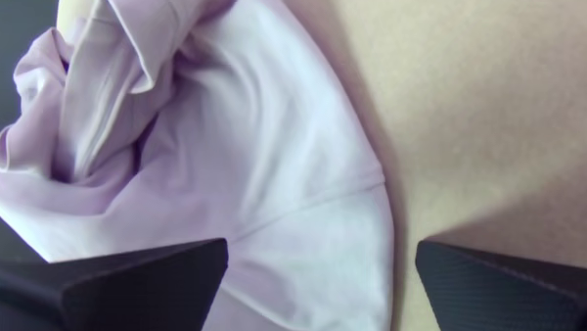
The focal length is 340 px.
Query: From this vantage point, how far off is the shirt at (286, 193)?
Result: 4.9 in.
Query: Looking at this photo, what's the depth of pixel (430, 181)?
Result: 4.0 in.
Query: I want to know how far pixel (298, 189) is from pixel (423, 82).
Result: 2.2 in.
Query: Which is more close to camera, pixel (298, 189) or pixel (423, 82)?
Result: Pixel (423, 82).
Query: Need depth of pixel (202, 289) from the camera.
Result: 3.6 in.
